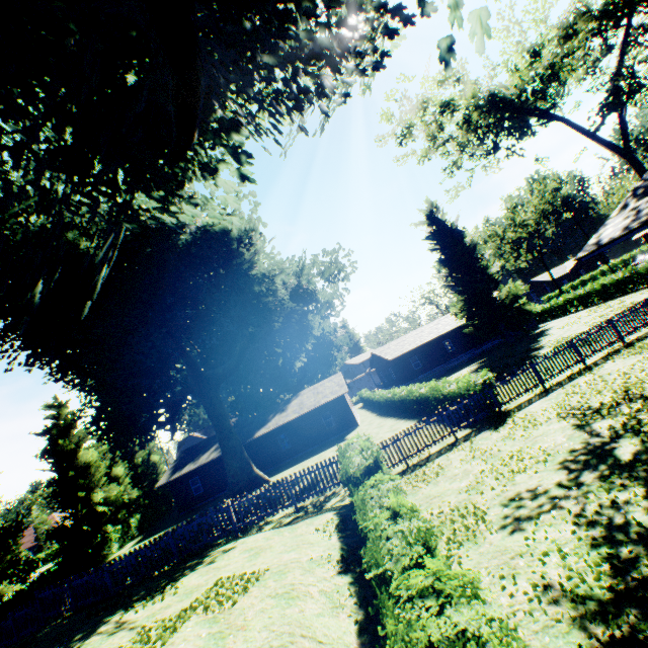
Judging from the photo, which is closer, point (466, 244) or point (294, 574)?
point (294, 574)

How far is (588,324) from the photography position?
25.5 metres

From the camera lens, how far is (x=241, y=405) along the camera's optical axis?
171 ft

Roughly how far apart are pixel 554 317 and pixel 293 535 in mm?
42429

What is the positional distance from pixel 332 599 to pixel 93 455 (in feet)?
119

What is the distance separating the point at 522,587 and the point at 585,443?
205 inches

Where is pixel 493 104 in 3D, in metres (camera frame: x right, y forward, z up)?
(10.89, 20.80, 14.07)

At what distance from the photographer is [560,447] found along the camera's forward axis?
9289 millimetres

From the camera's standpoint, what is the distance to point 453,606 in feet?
11.6

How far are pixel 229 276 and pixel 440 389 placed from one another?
14.9 m

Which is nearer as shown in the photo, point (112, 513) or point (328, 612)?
point (328, 612)

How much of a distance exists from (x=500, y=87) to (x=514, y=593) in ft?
76.2

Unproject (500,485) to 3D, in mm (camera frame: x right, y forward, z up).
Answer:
(4823, 8844, -4408)

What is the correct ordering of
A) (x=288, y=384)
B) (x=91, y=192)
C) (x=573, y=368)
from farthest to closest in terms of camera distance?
(x=288, y=384) → (x=573, y=368) → (x=91, y=192)

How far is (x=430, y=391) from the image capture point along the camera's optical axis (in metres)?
20.1

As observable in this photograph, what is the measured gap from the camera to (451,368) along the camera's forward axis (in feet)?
142

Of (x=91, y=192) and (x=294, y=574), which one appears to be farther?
(x=294, y=574)

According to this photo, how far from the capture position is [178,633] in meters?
6.32

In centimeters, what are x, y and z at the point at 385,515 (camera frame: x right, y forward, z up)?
(119, 629, -372)

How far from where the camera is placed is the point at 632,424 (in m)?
8.59

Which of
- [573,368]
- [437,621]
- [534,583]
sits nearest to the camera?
[437,621]

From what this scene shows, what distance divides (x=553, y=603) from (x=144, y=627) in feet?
27.0

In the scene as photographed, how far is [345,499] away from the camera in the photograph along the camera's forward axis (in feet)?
44.9
